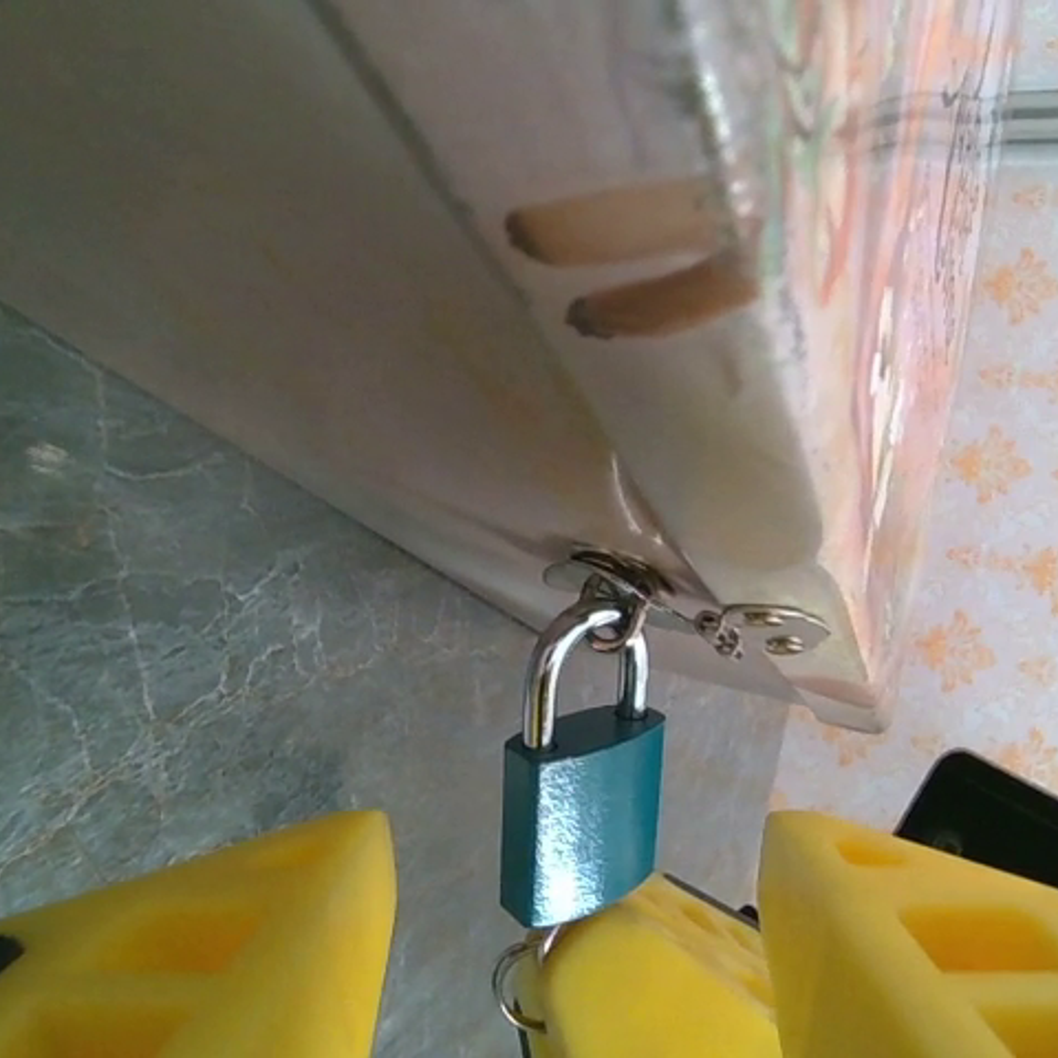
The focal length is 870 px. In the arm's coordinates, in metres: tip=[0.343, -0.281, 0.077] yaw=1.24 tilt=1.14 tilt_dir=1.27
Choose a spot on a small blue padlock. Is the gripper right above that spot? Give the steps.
Small blue padlock: at (583, 821)
Spot straight below the gripper: (154, 707)
Gap right in the image ≈ 0.017 m
Gap up in the image ≈ -0.012 m
Image right, in the arm's axes = (cos(yaw), sin(yaw)) = (cos(1.24), sin(1.24)) = (0.325, 0.946)
Image up, in the arm's axes = (-sin(yaw), cos(yaw)) = (-0.946, 0.325)
Move = gap right * image right + gap up * image up = 0.017 * (0.325, 0.946) + (-0.012) * (-0.946, 0.325) = (0.017, 0.012) m
Target = tip + move = (0.343, -0.281) + (0.017, 0.012) = (0.360, -0.269) m
Distance to move = sqrt(0.017^2 + 0.012^2) = 0.021 m
Lined up (within 0.02 m)? 0.021 >= 0.02, so no
